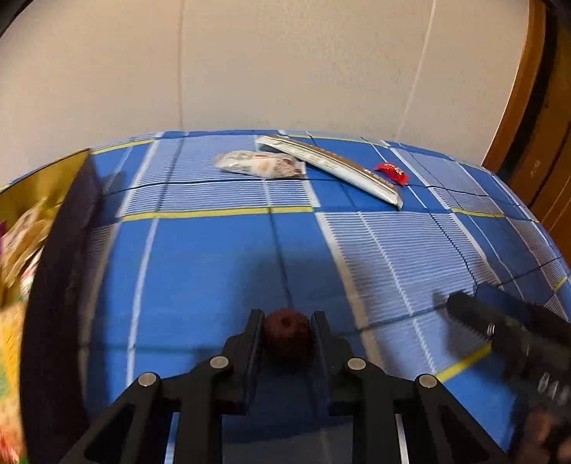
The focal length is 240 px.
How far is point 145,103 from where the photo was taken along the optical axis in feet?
0.92

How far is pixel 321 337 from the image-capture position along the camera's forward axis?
8.8 centimetres

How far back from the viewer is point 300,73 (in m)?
0.31

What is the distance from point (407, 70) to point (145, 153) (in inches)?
17.41

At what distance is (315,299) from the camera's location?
140 mm

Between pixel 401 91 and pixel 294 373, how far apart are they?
464mm

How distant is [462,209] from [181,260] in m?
0.33

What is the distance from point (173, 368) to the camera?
9.8cm

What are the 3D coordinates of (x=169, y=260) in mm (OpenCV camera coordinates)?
(-79, 18, 147)

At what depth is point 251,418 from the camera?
8.7 cm

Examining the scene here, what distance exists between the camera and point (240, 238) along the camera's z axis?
169mm

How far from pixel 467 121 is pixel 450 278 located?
493mm

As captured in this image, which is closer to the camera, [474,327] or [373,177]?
[474,327]

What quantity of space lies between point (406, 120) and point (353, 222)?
0.34m

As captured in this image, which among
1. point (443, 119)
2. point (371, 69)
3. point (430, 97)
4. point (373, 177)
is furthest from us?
point (443, 119)

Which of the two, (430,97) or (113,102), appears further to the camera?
(430,97)

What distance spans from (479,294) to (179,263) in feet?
0.78

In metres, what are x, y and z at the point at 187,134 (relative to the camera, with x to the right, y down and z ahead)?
(-0.134, -0.137, 0.290)

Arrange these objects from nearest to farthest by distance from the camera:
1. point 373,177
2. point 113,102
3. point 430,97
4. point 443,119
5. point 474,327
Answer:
point 474,327, point 373,177, point 113,102, point 430,97, point 443,119

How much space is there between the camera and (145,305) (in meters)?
0.12

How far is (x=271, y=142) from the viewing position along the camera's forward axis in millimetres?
257

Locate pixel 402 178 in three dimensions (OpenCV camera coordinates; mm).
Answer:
(142, -67, 260)

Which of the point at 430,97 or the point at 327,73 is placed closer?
the point at 327,73
